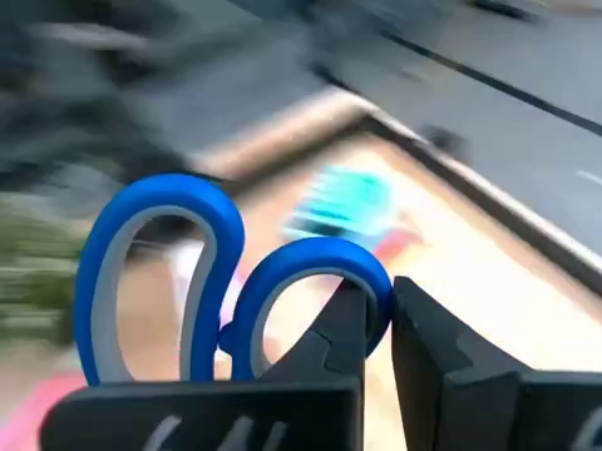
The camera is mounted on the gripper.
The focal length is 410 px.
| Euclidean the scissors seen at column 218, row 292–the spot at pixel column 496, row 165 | 1.86 m. |
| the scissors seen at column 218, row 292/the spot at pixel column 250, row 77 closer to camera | The scissors seen at column 218, row 292. |
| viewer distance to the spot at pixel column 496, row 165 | 1.72 m. |
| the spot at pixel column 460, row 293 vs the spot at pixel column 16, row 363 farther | The spot at pixel column 16, row 363. |
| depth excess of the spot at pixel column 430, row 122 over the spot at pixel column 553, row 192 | 0.53 m. |
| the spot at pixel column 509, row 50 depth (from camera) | 2.33 m. |
